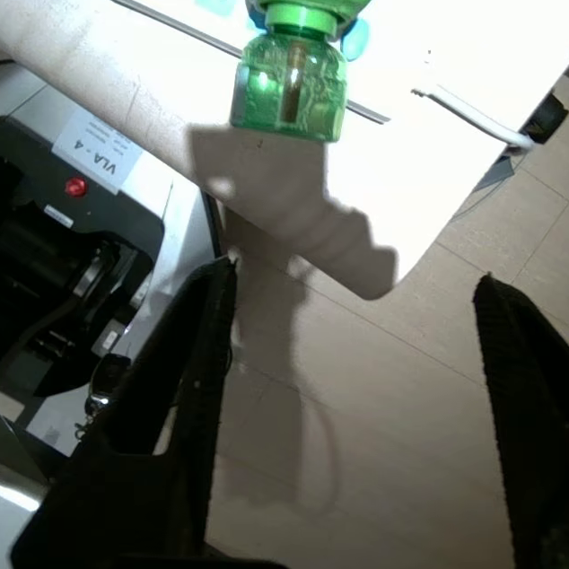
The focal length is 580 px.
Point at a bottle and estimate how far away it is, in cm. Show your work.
Pixel: (292, 66)
Edge pixels: (240, 61), (345, 78)
Apparent size = √((345 − 240)² + (78 − 61)²) = 106 px
True size ≈ 4.5 cm
Depth = focal length × true size ÷ apparent size = 580 × 4.5 ÷ 106 = 24.6 cm
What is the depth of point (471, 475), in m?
1.253
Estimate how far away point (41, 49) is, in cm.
29.6
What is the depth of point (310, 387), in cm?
119.2
